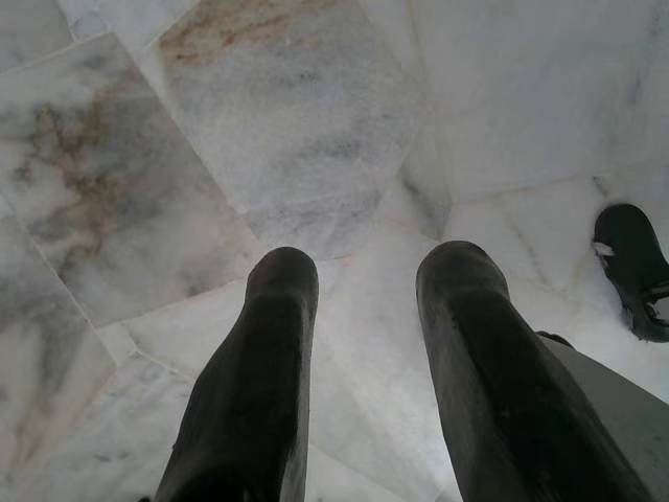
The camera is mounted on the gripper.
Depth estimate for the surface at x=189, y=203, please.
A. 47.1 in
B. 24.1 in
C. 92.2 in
B. 24.1 in
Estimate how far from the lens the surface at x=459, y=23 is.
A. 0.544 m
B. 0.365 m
A. 0.544 m
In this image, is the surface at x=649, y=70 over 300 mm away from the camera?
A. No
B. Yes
B. Yes
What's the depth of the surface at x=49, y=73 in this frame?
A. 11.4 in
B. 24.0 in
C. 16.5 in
B. 24.0 in
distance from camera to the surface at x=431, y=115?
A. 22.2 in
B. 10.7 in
A. 22.2 in
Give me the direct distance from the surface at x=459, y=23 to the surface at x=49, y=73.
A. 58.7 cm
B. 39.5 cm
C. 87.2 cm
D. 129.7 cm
A. 58.7 cm
